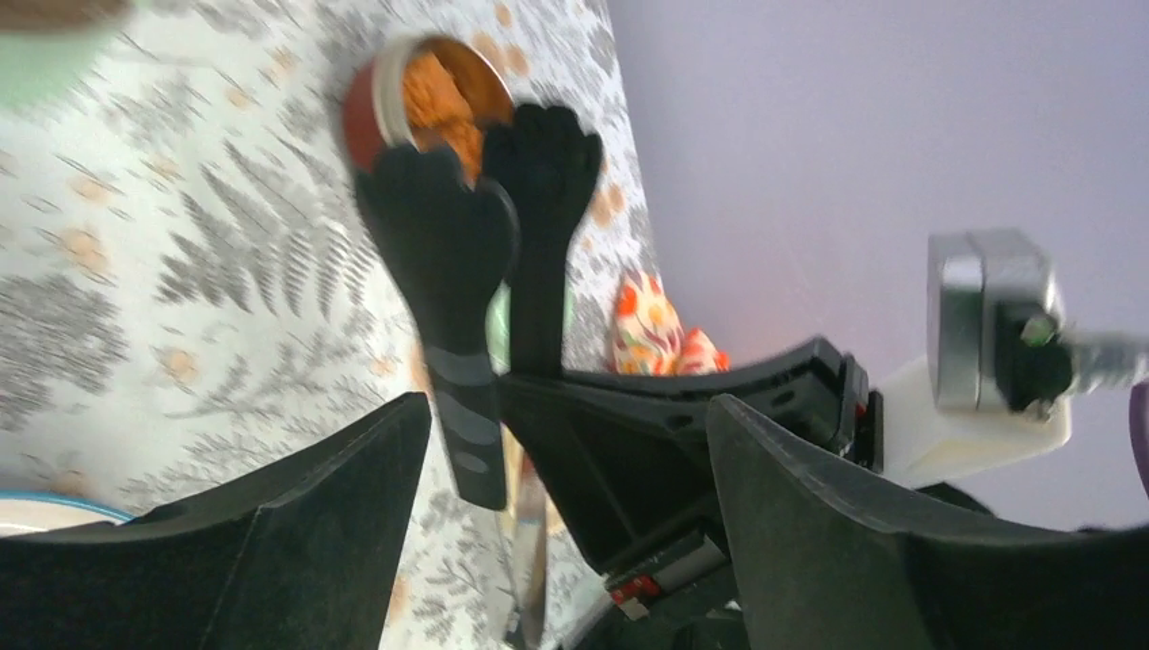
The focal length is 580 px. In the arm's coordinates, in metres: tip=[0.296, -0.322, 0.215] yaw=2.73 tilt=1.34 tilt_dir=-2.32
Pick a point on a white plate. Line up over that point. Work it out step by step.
White plate: pixel (34, 513)
Going straight down, the gripper lands at: (463, 416)
Offset right in the image ≈ -0.054 m
Offset up in the image ≈ -0.029 m
Image right, in the arm's axes = (cos(yaw), sin(yaw)) = (cos(2.73), sin(2.73)) = (-0.916, 0.400)
Image up, in the arm's axes = (-sin(yaw), cos(yaw)) = (-0.400, -0.916)
Move = offset right × image right + offset up × image up = -0.054 × (-0.916, 0.400) + (-0.029) × (-0.400, -0.916) = (0.061, 0.005) m
Target = tip + move = (0.296, -0.322) + (0.061, 0.005) = (0.357, -0.317) m
Distance to move = √(0.061² + 0.005²) = 0.061 m
Lined up to begin with (within 0.02 m)? 0.061 ≥ 0.02, so no
